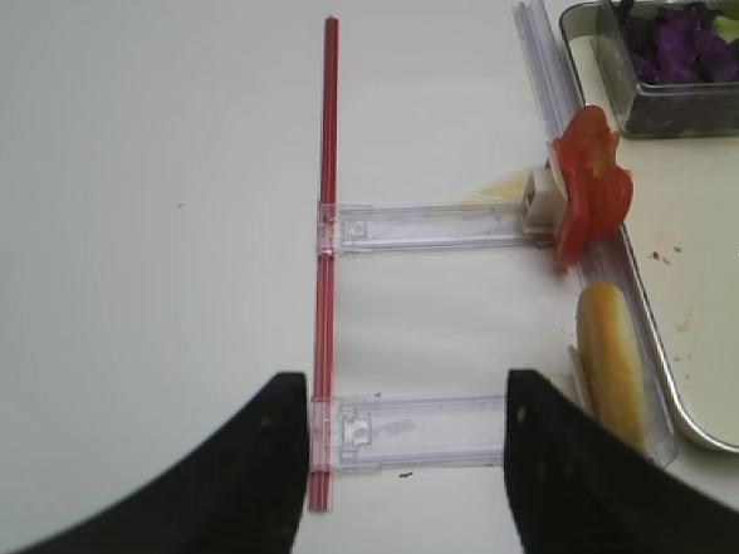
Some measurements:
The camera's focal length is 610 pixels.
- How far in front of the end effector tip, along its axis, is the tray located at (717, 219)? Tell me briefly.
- Approximately 29.0 cm.
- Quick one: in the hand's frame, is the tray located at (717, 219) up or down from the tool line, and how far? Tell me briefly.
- The gripper should go 4.7 cm down.
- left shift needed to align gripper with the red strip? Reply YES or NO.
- YES
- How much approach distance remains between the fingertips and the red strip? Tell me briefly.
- 25.0 cm more.
